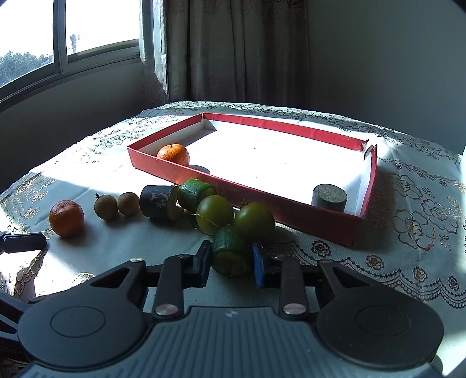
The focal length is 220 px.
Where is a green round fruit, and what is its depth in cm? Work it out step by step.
Position in the image: (214, 213)
Opposite edges: (197, 224), (230, 203)
Size in the image = sqrt((230 - 197)^2 + (224 - 203)^2) = 39 px
Actual size ≈ 3.2 cm
Distance = focal length * actual size / size in the image = 220 * 3.2 / 39 = 18.1 cm
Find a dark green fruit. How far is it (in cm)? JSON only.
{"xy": [105, 208], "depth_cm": 20.6}
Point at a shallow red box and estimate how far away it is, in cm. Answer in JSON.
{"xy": [224, 142], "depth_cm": 35.7}
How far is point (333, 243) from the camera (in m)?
0.18
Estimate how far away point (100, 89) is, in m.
0.70
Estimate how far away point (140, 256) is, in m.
0.17
